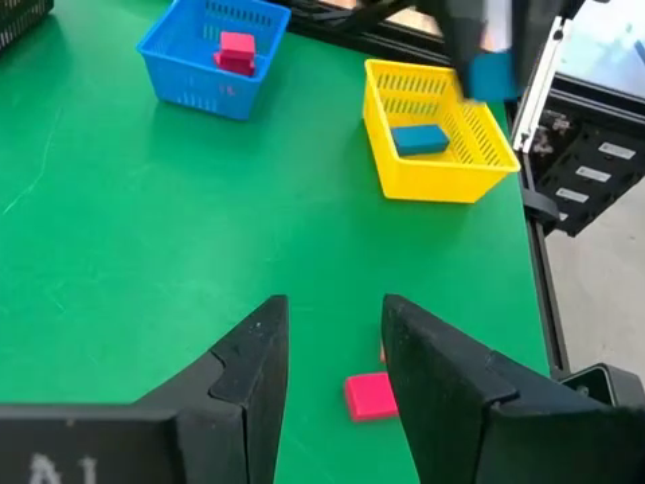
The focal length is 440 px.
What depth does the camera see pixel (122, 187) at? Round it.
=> 14 inches
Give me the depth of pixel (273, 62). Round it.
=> 20 inches
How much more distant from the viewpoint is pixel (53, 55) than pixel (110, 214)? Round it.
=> 4 inches
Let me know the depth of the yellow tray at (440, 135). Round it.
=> 18 inches
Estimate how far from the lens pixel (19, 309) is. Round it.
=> 10 inches
